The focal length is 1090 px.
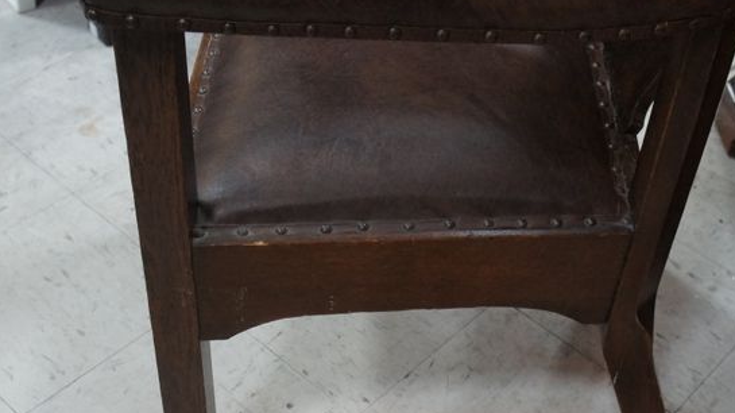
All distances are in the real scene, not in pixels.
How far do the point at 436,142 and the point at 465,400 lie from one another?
19.8 inches

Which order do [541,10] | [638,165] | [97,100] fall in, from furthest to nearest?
[97,100]
[638,165]
[541,10]

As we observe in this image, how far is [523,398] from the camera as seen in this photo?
4.73 feet

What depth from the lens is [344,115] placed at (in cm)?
107

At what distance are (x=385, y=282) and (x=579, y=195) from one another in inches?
8.1

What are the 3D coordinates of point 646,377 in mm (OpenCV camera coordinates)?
(307, 188, 1186)

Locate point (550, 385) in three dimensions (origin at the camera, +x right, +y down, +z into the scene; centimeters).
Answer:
(25, 24, 146)

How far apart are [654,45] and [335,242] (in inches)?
14.5

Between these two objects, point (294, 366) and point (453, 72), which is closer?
point (453, 72)

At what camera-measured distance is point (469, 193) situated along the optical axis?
102 centimetres

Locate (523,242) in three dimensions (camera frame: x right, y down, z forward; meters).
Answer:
(0.15, 0.03, 1.03)

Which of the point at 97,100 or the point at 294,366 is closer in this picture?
the point at 294,366

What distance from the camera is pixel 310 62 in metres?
1.14

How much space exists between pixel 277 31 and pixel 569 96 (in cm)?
41

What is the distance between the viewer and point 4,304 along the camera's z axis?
1538 mm

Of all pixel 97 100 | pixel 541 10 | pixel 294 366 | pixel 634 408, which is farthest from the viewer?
pixel 97 100

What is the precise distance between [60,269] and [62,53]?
567 millimetres

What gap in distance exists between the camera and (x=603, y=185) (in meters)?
1.05

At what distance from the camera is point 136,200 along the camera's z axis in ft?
3.14

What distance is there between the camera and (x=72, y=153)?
70.7 inches

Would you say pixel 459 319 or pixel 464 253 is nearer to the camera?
pixel 464 253

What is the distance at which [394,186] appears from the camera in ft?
3.33

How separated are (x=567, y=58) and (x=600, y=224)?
24cm
